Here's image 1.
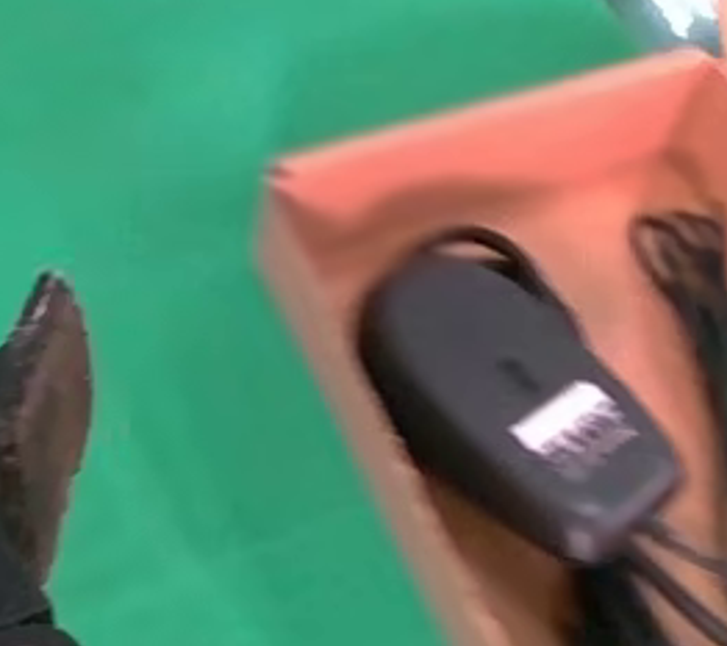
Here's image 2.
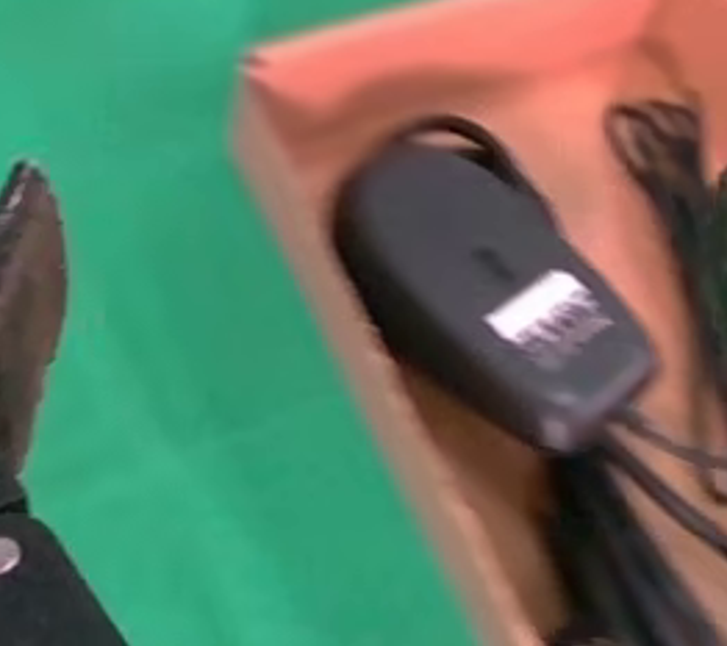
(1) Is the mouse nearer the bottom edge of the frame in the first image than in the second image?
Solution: Yes.
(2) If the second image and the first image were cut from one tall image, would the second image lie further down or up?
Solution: Down.
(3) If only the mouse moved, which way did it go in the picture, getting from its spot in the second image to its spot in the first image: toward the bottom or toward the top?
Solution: Toward the bottom.
